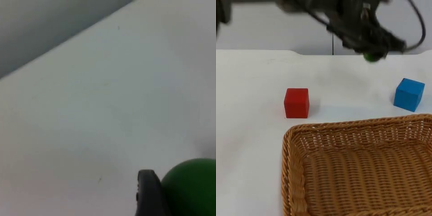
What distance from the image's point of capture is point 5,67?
368 mm

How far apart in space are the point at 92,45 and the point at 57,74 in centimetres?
5.0

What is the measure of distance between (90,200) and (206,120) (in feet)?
0.433

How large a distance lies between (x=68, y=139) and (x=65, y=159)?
20mm

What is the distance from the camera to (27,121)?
0.865 feet

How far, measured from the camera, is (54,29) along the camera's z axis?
36.8 centimetres

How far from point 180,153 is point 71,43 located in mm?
159

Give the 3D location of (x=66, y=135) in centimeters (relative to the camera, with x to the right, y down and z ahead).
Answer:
(-3.9, 2.6, 25.9)

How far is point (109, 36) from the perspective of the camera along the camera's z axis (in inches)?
11.86

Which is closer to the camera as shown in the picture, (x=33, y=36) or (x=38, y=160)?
(x=38, y=160)

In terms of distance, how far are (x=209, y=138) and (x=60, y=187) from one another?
143 mm

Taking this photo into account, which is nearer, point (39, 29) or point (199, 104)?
point (199, 104)

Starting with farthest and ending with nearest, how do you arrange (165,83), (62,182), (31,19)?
(31,19) → (165,83) → (62,182)

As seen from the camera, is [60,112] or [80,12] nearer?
[60,112]

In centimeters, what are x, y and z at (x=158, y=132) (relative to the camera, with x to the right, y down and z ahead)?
(4.8, 2.3, 26.1)

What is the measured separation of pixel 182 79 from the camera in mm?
282

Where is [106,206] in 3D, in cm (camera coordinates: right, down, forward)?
(-0.2, 8.5, 23.6)

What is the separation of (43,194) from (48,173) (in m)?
0.018

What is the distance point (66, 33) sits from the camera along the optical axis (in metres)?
0.388

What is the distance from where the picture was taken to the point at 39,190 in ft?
0.789

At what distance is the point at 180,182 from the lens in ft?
0.365

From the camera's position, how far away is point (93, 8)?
0.375m

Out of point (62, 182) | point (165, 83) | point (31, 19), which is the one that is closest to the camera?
point (62, 182)
